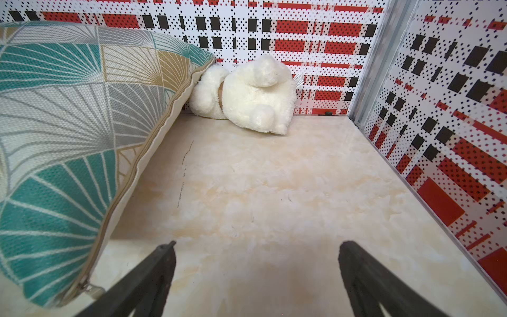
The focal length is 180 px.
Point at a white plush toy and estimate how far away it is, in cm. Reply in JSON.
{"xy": [250, 96], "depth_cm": 33.4}
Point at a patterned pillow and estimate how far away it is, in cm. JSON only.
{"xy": [95, 86], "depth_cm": 17.2}
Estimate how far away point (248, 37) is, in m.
0.393
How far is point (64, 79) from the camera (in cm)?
15.8
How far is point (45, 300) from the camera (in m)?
0.095
